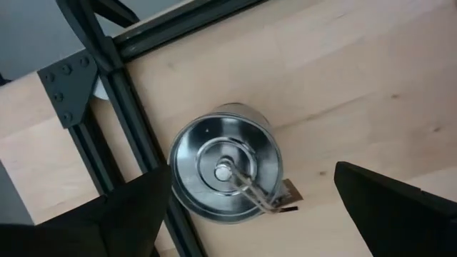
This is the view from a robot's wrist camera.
### Would the NumPy slice img[:, :img.shape[1] // 2] include the part of the board at column 340, row 65?
No

### If this photo were flipped vertically, which side would the black frame rail at column 68, row 77 be on, left or right?
Left

### If a tag for the gripper must sit beside it facing away from the black frame rail at column 68, row 77, should it go on the gripper's right or left side?
Right

